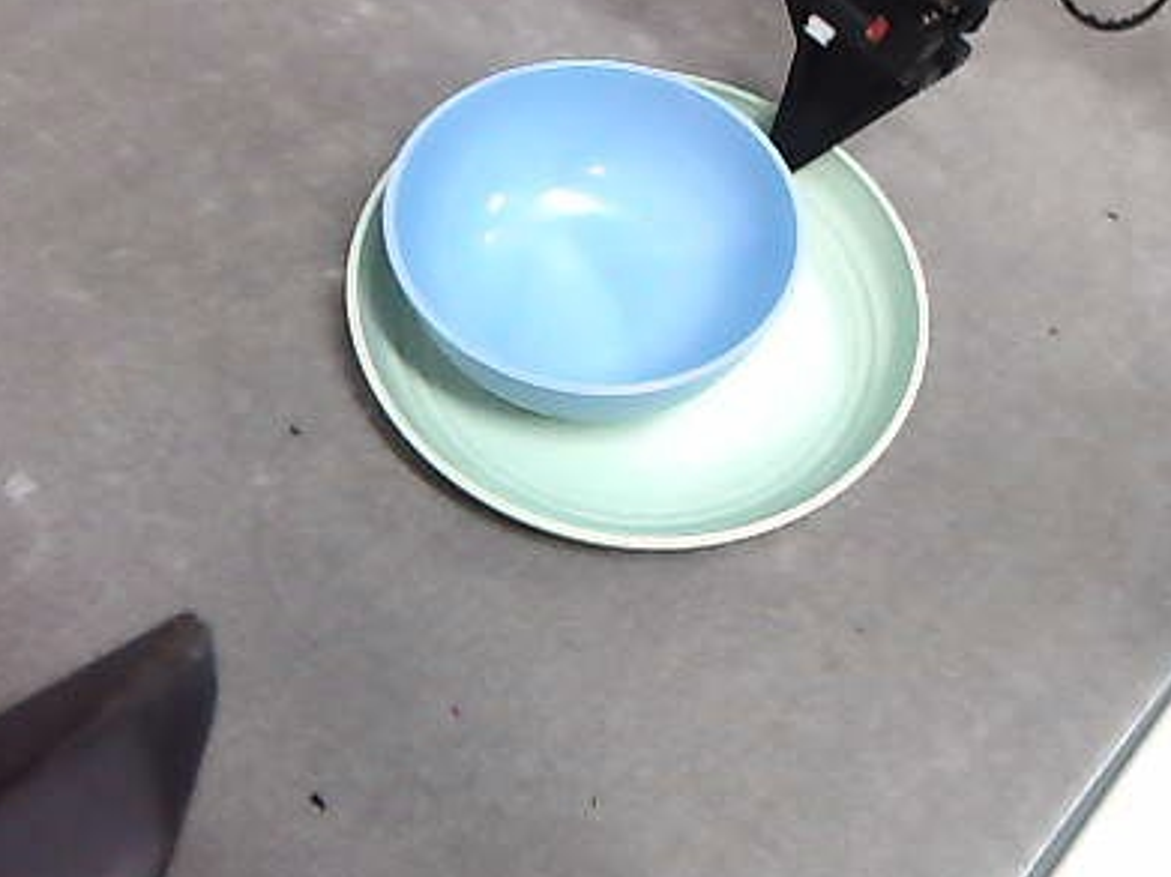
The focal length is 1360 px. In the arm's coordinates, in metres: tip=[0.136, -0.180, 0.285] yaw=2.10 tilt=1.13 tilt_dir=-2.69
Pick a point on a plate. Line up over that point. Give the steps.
Plate: pixel (792, 408)
Spot straight below the gripper: below the image
Gap right in the image ~ 0.062 m
Gap up in the image ~ 0.246 m
Image right, in the arm's axes = (cos(yaw), sin(yaw)) = (cos(2.10), sin(2.10)) = (-0.505, 0.863)
Image up, in the arm's axes = (-sin(yaw), cos(yaw)) = (-0.863, -0.505)
Move = gap right * image right + gap up * image up = 0.062 * (-0.505, 0.863) + 0.246 * (-0.863, -0.505) = (-0.244, -0.071) m
New position = tip + move = (0.136, -0.180) + (-0.244, -0.071) = (-0.108, -0.251) m
Length of the move = sqrt((-0.244)**2 + (-0.071)**2) = 0.254 m
Lined up before the move (within 0.02 m)? 0.254 >= 0.02, so no
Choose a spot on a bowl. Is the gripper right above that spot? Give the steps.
Bowl: pixel (594, 225)
Spot straight below the gripper: below the image
Gap right in the image ~ -0.014 m
Gap up in the image ~ 0.315 m
Image right, in the arm's axes = (cos(yaw), sin(yaw)) = (cos(2.10), sin(2.10)) = (-0.505, 0.863)
Image up, in the arm's axes = (-sin(yaw), cos(yaw)) = (-0.863, -0.505)
Move = gap right * image right + gap up * image up = -0.014 * (-0.505, 0.863) + 0.315 * (-0.863, -0.505) = (-0.265, -0.171) m
New position = tip + move = (0.136, -0.180) + (-0.265, -0.171) = (-0.129, -0.351) m
Length of the move = sqrt((-0.265)**2 + (-0.171)**2) = 0.315 m
Lined up (within 0.02 m)? 0.315 >= 0.02, so no
